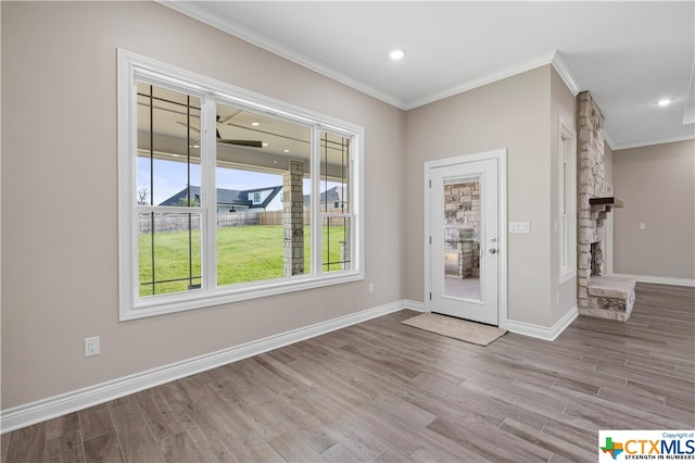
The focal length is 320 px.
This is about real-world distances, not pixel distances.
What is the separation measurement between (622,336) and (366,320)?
283cm

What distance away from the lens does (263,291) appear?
10.3 ft

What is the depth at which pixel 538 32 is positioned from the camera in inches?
117

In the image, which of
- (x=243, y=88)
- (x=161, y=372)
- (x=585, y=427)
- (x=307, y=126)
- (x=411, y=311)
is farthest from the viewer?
(x=411, y=311)

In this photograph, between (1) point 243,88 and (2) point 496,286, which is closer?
(1) point 243,88

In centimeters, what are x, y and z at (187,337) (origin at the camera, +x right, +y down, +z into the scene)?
(-132, 87, 264)

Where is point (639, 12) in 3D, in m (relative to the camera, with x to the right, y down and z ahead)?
(2.47, -1.85, 2.72)

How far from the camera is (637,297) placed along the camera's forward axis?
5.36 m

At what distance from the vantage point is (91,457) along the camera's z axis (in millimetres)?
1708

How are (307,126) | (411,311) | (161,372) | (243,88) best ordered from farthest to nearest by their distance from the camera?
(411,311) → (307,126) → (243,88) → (161,372)

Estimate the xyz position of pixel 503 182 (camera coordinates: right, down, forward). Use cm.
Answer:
(181, -57, 374)

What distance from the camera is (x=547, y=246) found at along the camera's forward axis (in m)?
3.42

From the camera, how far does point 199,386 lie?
2459 millimetres

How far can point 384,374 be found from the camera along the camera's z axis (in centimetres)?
266

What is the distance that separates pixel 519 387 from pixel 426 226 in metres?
2.45

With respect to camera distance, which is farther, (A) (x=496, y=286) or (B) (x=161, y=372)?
(A) (x=496, y=286)

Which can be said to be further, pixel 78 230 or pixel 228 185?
pixel 228 185

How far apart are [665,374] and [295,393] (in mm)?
2980

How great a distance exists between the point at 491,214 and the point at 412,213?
3.73ft

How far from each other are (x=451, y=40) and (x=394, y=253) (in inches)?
105

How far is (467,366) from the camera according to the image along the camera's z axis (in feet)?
9.12

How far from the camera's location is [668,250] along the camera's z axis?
650 centimetres

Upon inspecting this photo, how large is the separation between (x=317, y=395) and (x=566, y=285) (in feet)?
11.2
